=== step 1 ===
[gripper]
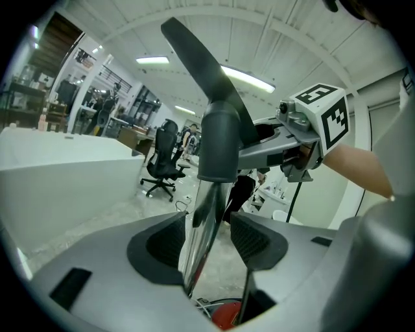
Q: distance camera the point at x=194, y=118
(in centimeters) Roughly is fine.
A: 471
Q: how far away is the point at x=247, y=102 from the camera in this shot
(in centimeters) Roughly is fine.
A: 259
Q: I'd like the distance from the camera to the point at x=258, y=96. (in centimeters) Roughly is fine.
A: 210
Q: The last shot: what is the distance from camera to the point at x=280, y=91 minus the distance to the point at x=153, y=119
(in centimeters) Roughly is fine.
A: -280
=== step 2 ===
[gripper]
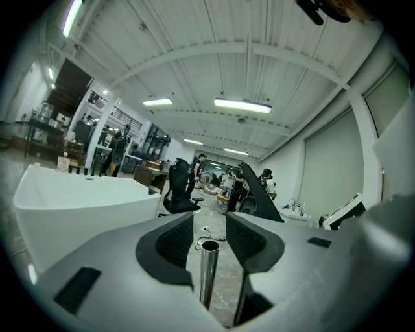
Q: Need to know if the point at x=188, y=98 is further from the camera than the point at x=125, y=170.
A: No.
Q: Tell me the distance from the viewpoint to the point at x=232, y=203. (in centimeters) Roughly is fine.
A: 267
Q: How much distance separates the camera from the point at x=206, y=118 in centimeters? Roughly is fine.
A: 296
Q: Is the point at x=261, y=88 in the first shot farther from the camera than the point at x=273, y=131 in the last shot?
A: No.
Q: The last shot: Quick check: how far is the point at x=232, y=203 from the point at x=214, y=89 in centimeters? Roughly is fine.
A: 298
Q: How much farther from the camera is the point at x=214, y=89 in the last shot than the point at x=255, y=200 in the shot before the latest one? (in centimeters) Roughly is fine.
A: 27
